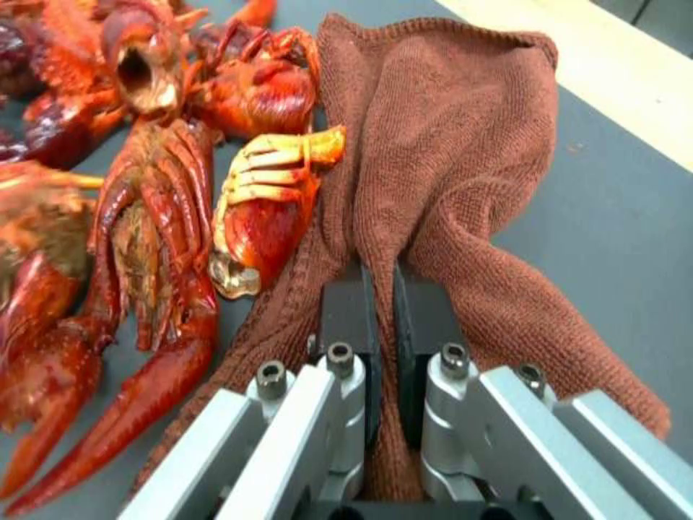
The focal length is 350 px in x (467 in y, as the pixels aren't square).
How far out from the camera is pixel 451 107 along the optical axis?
0.544 feet

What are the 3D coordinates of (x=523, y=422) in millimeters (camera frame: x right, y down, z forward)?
(33, 23, 67)

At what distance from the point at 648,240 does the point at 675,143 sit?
0.127 m

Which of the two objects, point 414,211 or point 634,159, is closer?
point 414,211

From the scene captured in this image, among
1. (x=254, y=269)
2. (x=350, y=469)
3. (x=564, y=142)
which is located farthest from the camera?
(x=564, y=142)

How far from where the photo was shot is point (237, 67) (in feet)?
0.594

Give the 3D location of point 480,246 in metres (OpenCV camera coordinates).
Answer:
(0.049, -0.004, 0.129)

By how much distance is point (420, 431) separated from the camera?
100 mm

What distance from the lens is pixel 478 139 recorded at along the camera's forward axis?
0.156 m

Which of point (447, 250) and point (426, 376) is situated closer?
point (426, 376)

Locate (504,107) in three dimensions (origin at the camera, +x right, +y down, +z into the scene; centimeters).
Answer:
(7.2, -5.4, 16.1)

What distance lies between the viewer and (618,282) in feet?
0.548

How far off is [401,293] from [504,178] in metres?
0.072

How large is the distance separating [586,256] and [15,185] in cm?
24.0

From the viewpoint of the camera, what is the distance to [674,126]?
0.279m

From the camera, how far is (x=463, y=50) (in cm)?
18.9

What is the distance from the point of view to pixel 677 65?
366 millimetres

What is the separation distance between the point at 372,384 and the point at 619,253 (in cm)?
16.0

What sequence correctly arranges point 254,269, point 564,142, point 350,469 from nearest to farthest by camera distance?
point 350,469, point 254,269, point 564,142

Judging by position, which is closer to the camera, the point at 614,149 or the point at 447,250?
the point at 447,250

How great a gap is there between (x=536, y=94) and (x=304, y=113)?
0.110 metres

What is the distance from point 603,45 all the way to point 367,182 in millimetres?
345

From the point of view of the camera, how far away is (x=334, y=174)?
0.503 ft
